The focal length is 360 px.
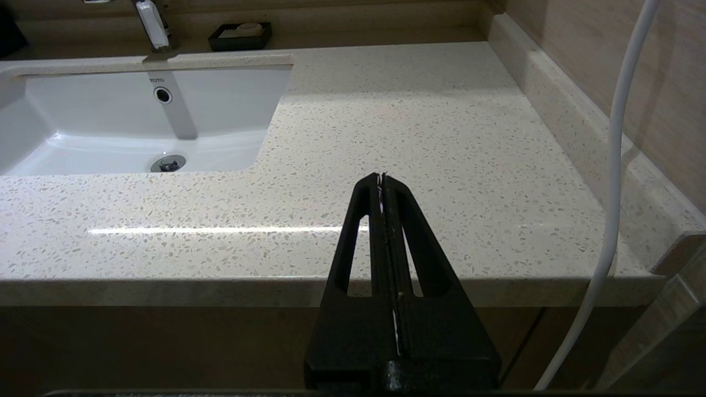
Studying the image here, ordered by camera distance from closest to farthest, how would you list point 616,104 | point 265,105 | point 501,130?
point 616,104
point 501,130
point 265,105

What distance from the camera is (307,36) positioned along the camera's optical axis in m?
0.613

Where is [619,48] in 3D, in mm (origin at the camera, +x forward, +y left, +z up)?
(280, -212, 121)

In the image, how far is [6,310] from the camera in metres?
0.308

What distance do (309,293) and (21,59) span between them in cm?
74.0

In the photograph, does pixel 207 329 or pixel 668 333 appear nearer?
pixel 668 333

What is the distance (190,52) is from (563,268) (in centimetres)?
62.5

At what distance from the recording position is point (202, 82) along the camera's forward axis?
0.589 meters

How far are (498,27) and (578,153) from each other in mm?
277

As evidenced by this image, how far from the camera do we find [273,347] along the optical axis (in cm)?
33.0

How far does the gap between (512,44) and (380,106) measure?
7.69 inches

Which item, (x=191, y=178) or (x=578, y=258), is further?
(x=191, y=178)

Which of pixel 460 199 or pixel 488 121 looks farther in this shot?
pixel 488 121

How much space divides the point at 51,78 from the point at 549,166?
766mm

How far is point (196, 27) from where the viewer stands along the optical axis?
24.86 inches

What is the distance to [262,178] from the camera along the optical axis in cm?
33.1

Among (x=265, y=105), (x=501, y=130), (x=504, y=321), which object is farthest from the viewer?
(x=265, y=105)

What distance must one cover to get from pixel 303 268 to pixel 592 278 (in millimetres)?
197

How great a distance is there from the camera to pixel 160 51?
0.603 meters

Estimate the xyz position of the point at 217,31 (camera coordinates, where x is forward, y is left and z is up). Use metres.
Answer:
(0.610, 0.238, 0.292)

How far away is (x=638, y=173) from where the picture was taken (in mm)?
248

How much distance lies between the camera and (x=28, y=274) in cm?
26.3

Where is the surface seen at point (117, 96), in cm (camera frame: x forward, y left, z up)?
(61.1, 41.3, 18.0)
